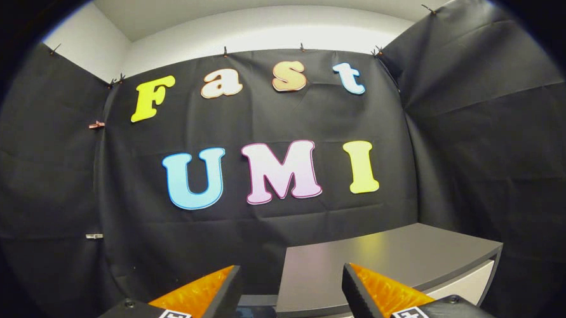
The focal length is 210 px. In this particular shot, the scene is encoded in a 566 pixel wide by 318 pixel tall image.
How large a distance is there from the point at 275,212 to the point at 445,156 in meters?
0.868

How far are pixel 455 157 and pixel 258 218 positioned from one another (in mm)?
965

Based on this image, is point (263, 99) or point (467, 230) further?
point (263, 99)

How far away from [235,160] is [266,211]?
308 millimetres

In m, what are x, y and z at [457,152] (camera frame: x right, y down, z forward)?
(0.764, -0.067, 0.685)

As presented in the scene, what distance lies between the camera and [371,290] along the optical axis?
0.290 ft

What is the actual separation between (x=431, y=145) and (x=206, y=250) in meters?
1.246

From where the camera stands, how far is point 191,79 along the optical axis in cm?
108.0

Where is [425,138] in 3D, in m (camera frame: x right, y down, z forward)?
(0.733, -0.152, 0.900)

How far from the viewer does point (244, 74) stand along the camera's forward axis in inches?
43.58

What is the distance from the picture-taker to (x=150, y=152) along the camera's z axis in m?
0.942

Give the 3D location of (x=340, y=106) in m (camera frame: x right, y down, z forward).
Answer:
(0.310, -0.339, 1.082)

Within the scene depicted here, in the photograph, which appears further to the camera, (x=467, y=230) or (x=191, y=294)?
(x=467, y=230)

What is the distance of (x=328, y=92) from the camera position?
1.103 meters

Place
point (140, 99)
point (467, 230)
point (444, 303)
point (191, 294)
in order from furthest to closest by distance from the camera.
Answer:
point (140, 99) → point (467, 230) → point (191, 294) → point (444, 303)

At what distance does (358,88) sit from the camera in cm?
111.9

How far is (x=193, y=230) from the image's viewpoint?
2.804ft

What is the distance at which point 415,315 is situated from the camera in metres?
0.048

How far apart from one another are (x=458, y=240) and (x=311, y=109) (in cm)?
95.8

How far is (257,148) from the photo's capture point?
3.237 ft

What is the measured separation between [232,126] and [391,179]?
86.1cm

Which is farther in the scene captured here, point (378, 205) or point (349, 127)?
point (349, 127)

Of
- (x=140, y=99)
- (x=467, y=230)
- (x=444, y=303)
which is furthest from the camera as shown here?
(x=140, y=99)
